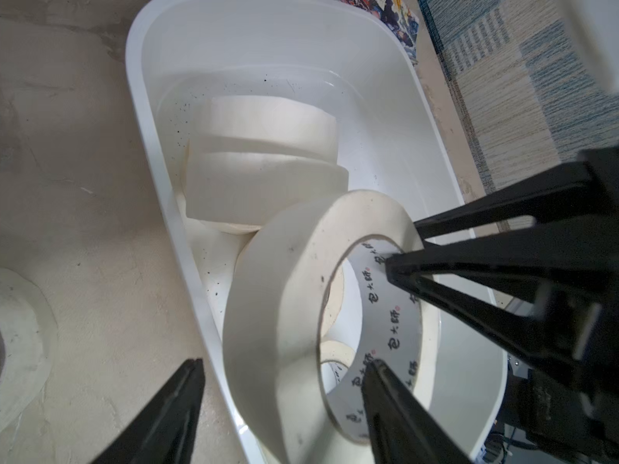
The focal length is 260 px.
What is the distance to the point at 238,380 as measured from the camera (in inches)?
3.68

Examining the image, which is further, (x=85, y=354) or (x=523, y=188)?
(x=85, y=354)

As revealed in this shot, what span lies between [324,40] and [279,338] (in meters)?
0.32

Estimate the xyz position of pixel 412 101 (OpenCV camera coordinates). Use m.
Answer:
(0.132, -0.159, 0.346)

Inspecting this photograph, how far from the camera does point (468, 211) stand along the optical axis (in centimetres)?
13.8

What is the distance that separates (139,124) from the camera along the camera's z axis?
0.16m

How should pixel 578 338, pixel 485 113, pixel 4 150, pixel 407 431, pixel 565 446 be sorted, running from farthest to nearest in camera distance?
pixel 485 113, pixel 565 446, pixel 4 150, pixel 578 338, pixel 407 431

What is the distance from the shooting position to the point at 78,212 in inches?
7.96

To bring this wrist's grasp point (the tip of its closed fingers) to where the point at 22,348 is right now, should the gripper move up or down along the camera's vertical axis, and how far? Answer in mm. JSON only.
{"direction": "down", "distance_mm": 23}

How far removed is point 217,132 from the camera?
6.23 inches

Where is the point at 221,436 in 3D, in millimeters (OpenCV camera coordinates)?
(-82, 175, 236)

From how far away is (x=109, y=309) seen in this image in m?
0.20

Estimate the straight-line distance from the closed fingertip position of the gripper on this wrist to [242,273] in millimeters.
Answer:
38

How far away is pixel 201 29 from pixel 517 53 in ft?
1.95

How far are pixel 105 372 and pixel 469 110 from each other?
75.1 centimetres

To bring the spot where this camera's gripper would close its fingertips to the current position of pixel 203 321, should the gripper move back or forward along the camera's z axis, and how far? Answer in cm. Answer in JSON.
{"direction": "forward", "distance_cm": 6.3}

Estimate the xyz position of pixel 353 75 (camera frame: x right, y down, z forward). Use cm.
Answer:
(5.9, -20.1, 35.7)

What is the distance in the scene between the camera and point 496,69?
1.801ft

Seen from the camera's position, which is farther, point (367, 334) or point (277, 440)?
point (367, 334)

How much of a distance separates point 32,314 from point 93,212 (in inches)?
3.31

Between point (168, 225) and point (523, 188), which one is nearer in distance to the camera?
point (523, 188)

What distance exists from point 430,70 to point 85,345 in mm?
654

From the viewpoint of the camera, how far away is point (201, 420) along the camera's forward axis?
0.23m

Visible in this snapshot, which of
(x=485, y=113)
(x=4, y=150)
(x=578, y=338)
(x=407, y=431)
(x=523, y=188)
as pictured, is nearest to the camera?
(x=407, y=431)

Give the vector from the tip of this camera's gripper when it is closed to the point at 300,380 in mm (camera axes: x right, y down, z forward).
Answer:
(5, -2, -9)

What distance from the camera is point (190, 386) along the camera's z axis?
0.08 meters

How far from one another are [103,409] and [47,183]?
17.7cm
